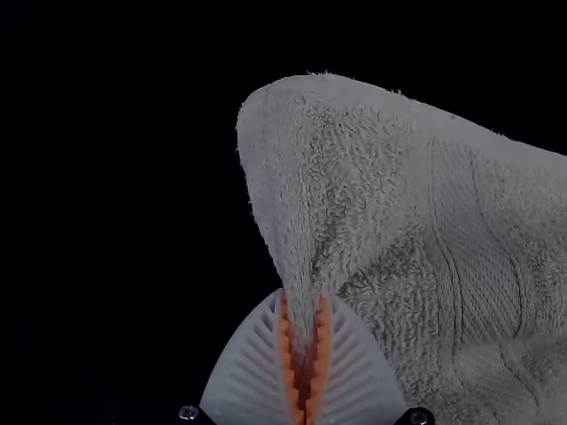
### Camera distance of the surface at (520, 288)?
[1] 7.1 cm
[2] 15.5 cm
2

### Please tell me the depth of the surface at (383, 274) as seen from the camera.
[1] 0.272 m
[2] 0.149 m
2

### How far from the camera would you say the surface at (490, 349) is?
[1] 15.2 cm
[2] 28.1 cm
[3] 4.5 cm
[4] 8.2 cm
1

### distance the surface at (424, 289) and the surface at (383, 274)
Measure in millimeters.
16 mm.

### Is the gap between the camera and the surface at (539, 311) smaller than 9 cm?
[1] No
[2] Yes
1

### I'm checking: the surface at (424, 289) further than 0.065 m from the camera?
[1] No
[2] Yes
2

